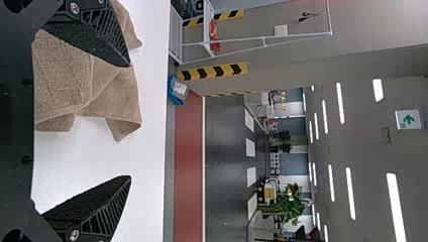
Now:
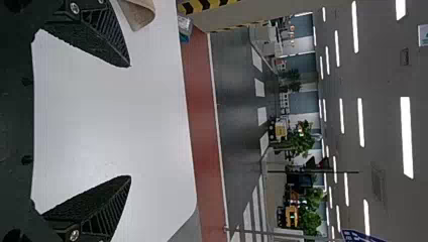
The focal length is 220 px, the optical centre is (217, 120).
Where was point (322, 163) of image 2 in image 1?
[312, 234]
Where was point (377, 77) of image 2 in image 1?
[363, 149]
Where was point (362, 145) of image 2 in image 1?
[354, 218]
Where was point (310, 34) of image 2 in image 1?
[300, 100]
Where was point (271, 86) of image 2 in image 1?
[261, 145]
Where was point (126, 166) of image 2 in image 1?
out of view
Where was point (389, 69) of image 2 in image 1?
[373, 143]
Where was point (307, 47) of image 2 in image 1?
[297, 111]
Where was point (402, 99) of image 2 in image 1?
[388, 175]
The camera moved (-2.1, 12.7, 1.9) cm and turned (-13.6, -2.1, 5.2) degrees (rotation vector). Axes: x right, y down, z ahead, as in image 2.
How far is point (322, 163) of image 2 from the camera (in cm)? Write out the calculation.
Match in image 1: (312, 234)
Lens distortion: small
With the camera's turn undone = (312, 234) rotated by (13.6, 2.1, -5.2) degrees = (320, 167)
Disparity in y = 167 − 163 = 4 px, too small to triangulate
Depth ≈ 619.1 cm
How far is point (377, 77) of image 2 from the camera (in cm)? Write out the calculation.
Match in image 1: (363, 149)
Lens distortion: small
With the camera's turn undone = (363, 149) rotated by (13.6, 2.1, -5.2) degrees = (375, 82)
Disparity in y = 82 − 77 = 5 px, too small to triangulate
Depth ≈ 437.0 cm
